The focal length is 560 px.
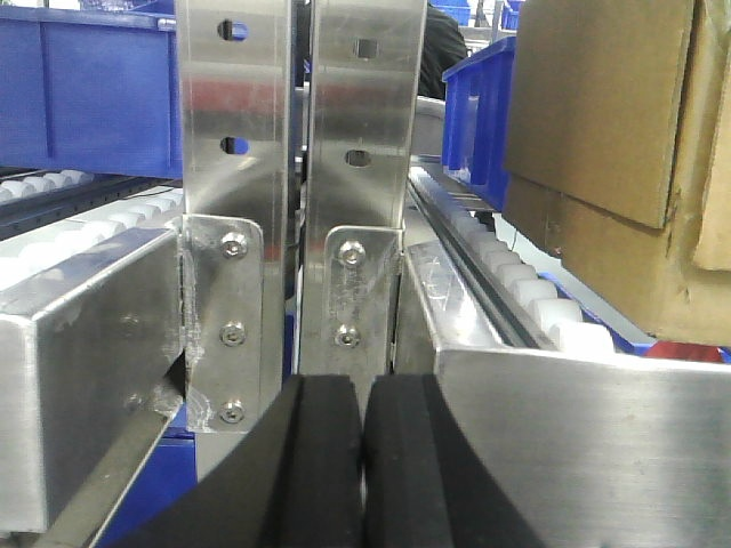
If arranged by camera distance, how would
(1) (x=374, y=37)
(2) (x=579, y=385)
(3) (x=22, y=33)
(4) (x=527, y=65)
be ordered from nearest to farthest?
(2) (x=579, y=385) < (1) (x=374, y=37) < (4) (x=527, y=65) < (3) (x=22, y=33)

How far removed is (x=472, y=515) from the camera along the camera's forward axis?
2.79 inches

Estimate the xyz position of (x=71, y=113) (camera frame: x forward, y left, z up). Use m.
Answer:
(0.623, 0.305, 0.148)

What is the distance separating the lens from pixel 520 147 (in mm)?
510

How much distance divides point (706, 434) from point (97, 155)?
0.70 metres

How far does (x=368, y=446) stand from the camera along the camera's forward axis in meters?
0.09

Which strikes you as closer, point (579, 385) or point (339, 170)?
point (579, 385)

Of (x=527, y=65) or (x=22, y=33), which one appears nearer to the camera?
(x=527, y=65)

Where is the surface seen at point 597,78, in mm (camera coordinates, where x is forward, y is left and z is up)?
(297, -129, 89)

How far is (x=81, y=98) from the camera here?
2.004ft

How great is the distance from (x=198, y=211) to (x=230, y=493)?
19.1cm

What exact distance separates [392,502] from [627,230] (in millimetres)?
282

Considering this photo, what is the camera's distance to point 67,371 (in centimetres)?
17.9

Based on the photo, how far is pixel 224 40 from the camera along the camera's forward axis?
0.862 feet

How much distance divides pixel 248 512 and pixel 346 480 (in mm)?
15

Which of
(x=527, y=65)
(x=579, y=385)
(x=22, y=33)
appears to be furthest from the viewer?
(x=22, y=33)

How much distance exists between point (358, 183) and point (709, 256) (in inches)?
6.34

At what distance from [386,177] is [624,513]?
0.543ft

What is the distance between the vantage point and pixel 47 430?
16.4 cm

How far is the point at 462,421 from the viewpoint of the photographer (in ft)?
0.50

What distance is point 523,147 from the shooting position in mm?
495

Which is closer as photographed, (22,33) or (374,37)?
(374,37)

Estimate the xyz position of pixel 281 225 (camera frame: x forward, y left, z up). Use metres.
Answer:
(0.267, 0.033, 0.011)
